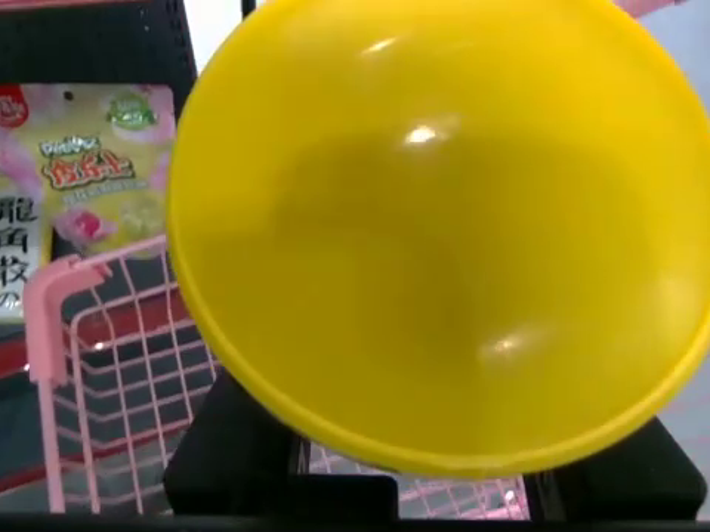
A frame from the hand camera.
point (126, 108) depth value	45 cm
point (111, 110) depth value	45 cm
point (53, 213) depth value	50 cm
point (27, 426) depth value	85 cm
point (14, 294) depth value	52 cm
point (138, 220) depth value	54 cm
